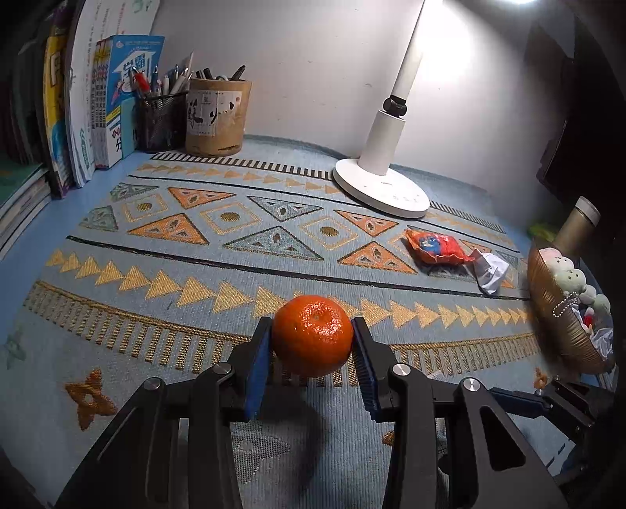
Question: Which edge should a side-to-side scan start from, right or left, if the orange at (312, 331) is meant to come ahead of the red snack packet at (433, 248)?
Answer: left

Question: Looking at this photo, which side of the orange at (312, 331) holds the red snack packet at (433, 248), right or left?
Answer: right

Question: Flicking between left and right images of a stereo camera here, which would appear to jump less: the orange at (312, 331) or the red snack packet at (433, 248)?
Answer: the red snack packet

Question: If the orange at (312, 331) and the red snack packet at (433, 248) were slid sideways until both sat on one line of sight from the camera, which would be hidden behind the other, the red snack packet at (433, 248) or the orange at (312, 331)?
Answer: the red snack packet

